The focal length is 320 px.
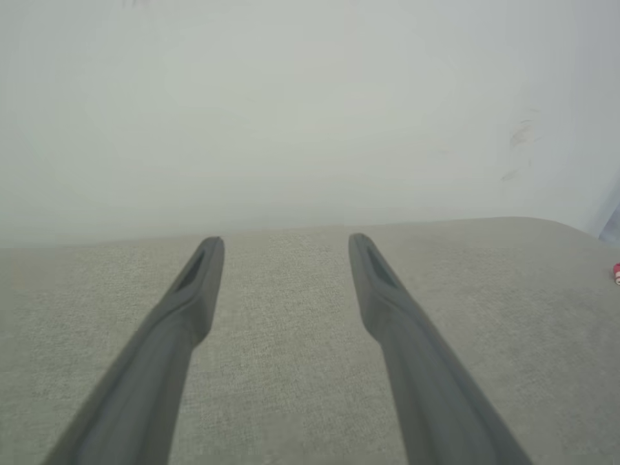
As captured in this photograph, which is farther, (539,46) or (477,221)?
(539,46)

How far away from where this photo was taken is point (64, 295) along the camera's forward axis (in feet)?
0.884

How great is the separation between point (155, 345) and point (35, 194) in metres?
0.547

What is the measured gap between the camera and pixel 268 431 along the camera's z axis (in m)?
0.191

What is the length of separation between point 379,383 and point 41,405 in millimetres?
216

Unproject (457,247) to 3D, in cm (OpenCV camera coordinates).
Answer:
(19.3, 1.9, 42.0)

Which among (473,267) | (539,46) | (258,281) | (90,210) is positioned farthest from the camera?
(539,46)

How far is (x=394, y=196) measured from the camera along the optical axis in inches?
25.99

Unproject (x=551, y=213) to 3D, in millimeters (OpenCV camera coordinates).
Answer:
(644, -51, 847)

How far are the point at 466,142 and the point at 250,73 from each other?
456 millimetres

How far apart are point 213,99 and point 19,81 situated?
0.820 ft

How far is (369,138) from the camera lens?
0.580 meters

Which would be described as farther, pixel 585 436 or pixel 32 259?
pixel 32 259

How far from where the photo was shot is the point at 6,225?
461mm

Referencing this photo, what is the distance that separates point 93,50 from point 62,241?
0.298 m

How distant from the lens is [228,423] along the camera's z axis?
191 millimetres

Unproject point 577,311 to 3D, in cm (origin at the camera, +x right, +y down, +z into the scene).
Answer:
(27.6, 8.2, 32.7)

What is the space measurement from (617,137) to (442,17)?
620 millimetres

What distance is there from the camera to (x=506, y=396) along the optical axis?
0.754 feet

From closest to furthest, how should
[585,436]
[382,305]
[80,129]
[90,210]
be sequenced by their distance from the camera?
[382,305]
[585,436]
[80,129]
[90,210]

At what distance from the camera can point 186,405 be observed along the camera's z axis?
197 millimetres

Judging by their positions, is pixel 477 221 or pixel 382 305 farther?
pixel 477 221

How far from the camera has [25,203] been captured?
454mm
